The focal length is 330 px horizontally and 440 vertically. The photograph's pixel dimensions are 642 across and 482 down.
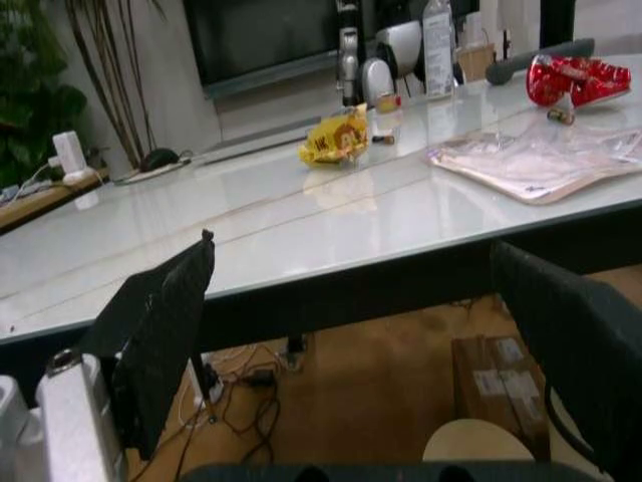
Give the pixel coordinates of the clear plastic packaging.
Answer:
(542,162)

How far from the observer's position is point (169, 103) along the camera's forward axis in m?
2.526

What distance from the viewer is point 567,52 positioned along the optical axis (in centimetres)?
72.1

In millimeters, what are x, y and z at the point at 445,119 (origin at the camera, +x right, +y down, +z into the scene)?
(216, -158, 551)

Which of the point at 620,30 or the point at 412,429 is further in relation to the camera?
the point at 620,30

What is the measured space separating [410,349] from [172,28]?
2.342m

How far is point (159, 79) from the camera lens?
2.477 meters

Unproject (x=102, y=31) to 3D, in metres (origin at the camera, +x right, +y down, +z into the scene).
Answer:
(-1.400, -1.032, 2.082)

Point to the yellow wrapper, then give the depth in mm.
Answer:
(336, 138), 454 mm

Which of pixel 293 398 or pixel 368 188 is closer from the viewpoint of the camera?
pixel 368 188

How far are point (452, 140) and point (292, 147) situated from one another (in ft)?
1.092

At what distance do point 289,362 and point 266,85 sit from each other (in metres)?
1.710

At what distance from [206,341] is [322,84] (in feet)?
7.953

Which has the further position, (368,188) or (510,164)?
(368,188)

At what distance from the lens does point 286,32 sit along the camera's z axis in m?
2.270

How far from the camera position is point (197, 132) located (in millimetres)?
2582

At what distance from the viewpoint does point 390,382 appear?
1264 millimetres

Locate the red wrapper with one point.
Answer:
[574,78]

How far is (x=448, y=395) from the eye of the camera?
1.161m

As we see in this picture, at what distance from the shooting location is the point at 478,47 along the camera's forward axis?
6.953 feet
